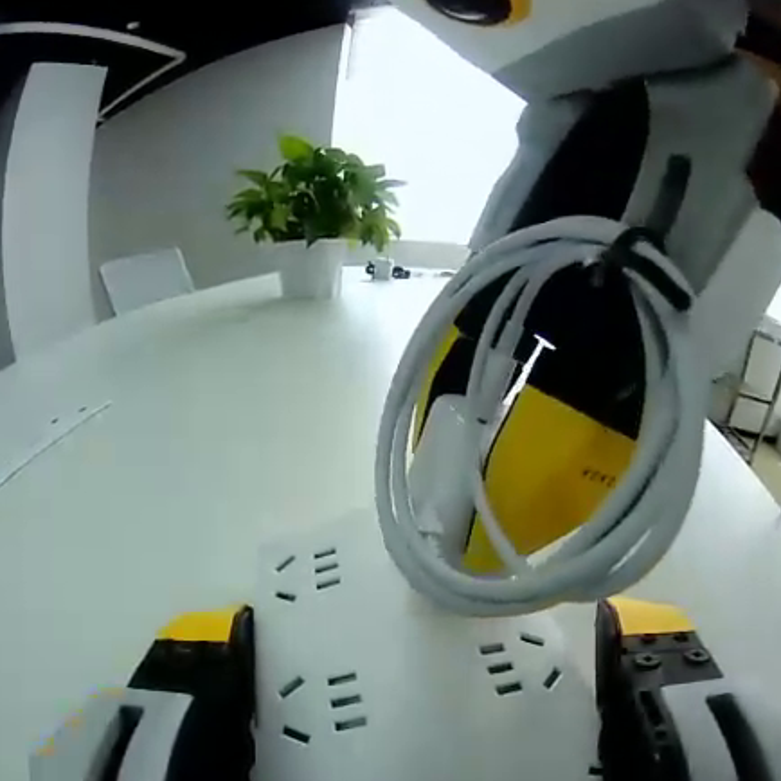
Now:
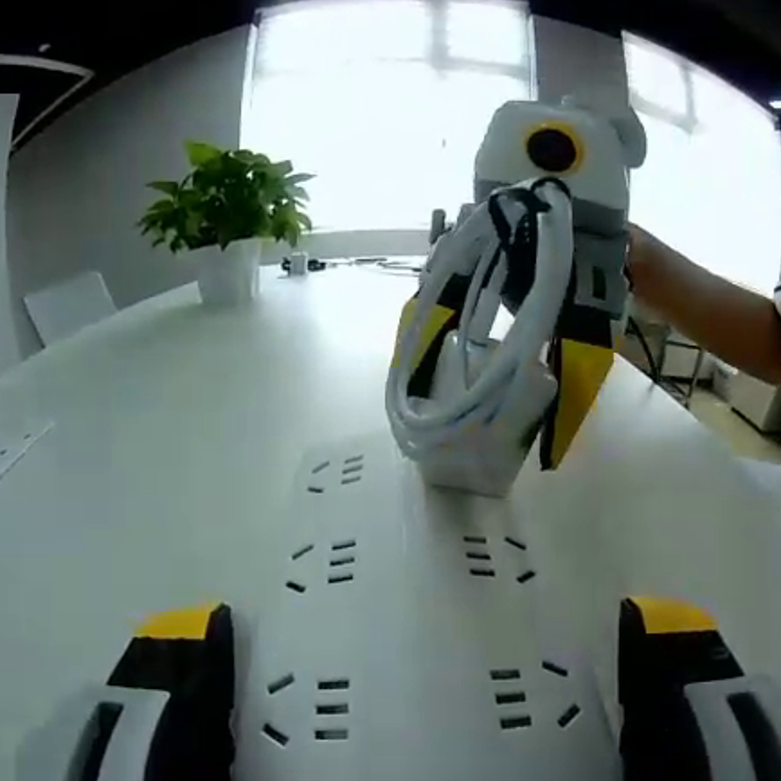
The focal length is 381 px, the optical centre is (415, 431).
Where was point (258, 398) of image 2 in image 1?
[327, 407]
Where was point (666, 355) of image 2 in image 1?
[736, 407]
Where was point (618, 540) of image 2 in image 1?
hidden
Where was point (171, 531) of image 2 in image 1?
[213, 539]
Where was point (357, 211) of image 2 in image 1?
[445, 223]
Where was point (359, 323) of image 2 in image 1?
hidden
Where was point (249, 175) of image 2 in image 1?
[340, 174]
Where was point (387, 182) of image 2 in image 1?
[477, 198]
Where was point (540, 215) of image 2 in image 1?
moved
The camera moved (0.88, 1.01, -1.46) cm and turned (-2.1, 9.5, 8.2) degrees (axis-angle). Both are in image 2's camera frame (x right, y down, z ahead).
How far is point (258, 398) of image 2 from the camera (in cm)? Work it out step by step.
In image 1: (327, 407)
Lens distortion: too large to triangulate
Estimated depth ~ 27.4 cm
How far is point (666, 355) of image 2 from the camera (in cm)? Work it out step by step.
In image 1: (736, 407)
Lens distortion: too large to triangulate
Estimated depth ~ 226.0 cm
